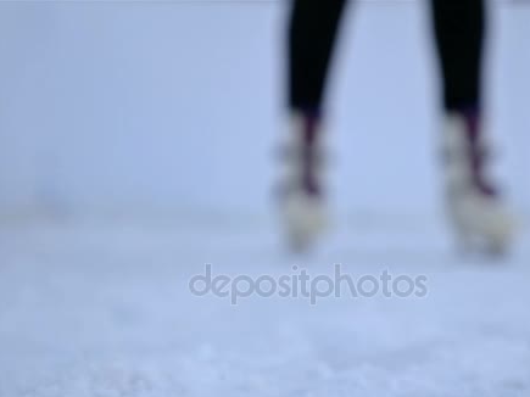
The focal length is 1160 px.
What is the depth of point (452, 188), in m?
2.384
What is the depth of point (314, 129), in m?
2.462
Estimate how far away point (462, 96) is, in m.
2.390
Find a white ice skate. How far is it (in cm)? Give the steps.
Position in the image: (473, 191)
Endpoints: (452, 115), (490, 252)
Apparent size = √((490 - 452)² + (252 - 115)²) = 142 px
Physical size ≈ 29.0 cm
Distance = focal length · physical size / apparent size = 1160 · 29.0 / 142 = 236.9 cm
